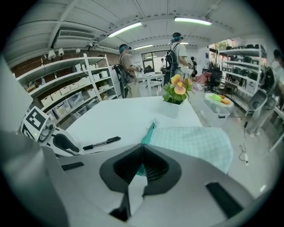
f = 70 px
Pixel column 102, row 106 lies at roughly 48.5 cm from the camera.
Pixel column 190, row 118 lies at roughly 22.8 cm from the camera.
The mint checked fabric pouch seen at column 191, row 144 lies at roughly 14.2 cm from the camera.
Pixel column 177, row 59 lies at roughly 98.8 cm from the camera.
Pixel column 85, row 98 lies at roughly 160.3 cm from the camera.
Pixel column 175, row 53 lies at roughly 96.0 cm from the camera.
